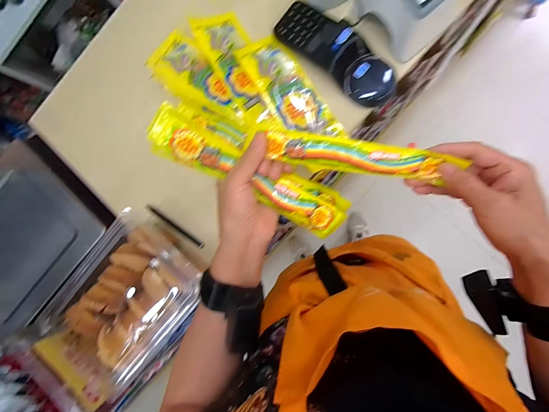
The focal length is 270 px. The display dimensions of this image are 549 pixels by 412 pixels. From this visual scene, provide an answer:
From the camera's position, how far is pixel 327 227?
32.9 centimetres

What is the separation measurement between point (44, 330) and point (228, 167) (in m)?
0.41

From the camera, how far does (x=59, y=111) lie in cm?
49.1

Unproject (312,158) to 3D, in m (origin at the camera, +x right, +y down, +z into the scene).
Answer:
(0.041, -0.050, 0.277)

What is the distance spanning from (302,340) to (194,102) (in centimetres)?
39.9

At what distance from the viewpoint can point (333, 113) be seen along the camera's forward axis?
1.460 ft

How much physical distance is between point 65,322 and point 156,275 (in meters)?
0.20

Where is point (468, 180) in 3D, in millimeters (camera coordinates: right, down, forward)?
(191, -25, 254)

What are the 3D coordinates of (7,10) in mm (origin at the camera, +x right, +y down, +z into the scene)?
(-966, -710, 979)

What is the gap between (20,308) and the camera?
0.57m

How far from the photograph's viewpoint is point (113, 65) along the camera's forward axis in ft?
1.67

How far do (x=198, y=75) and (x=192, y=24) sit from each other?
8.5 cm

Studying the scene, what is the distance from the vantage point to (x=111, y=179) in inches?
20.87

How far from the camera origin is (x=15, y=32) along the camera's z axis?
1046mm

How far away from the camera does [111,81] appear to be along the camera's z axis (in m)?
0.51

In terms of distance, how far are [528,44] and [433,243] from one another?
3.436ft

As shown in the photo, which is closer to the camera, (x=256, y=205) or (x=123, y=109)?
(x=256, y=205)

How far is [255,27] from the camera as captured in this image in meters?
0.46

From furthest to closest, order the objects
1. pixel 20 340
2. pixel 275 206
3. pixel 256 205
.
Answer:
pixel 20 340 > pixel 275 206 > pixel 256 205

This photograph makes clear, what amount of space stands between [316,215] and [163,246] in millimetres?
252

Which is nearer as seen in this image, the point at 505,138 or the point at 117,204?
the point at 117,204

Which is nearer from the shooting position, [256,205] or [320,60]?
[256,205]

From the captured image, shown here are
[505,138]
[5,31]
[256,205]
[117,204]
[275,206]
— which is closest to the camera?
[256,205]
